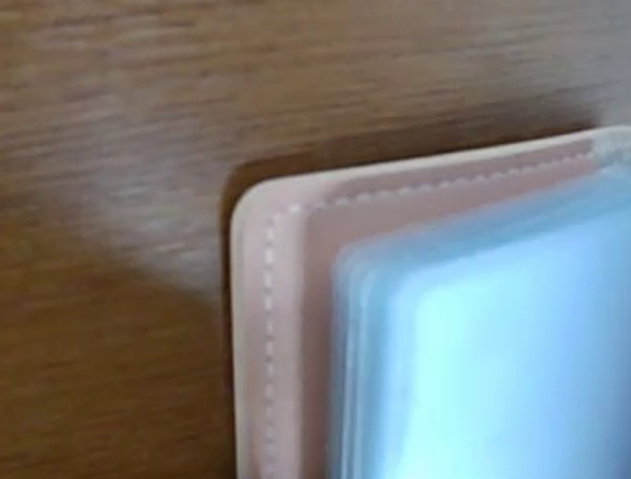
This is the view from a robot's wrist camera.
Question: What is the distance between the camera and the spot at (377, 272)?
a. 6.0 centimetres
b. 8.5 centimetres
Answer: b

Question: Give the depth of the spot at (597, 409) relative to the camera.
a. 11.0 centimetres
b. 18.9 centimetres
c. 32.5 centimetres
Answer: a

Question: From where this photo was taken, how far away is the spot at (18, 371)?
a. 7.4 centimetres
b. 67.2 centimetres
c. 15.4 centimetres
d. 32.2 centimetres
Answer: a

Question: What's the camera depth reading for the spot at (36, 65)?
a. 1.4 centimetres
b. 3.1 centimetres
c. 0.7 centimetres
d. 6.7 centimetres
Answer: d

Question: How far away does the spot at (511, 249) sit from the point where this was shot?
a. 9.1 centimetres
b. 14.8 centimetres
Answer: a

Question: Depth to the spot at (47, 200), please.
a. 4.7 centimetres
b. 10.6 centimetres
c. 7.1 centimetres
Answer: c

